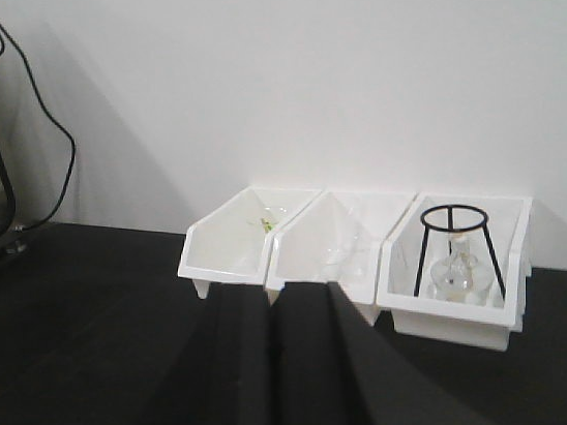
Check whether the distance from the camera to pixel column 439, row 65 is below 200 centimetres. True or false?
True
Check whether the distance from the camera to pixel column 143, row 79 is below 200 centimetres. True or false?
True
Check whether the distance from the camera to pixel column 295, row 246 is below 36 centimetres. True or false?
False
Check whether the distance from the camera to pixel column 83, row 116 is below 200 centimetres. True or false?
True
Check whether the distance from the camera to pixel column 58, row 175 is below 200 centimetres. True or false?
True
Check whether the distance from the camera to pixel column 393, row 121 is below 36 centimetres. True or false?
False
